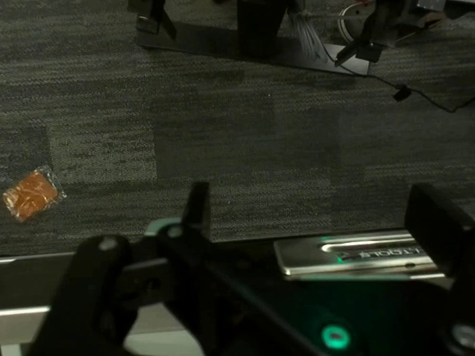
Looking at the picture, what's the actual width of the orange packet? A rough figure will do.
approx. 0.12 m
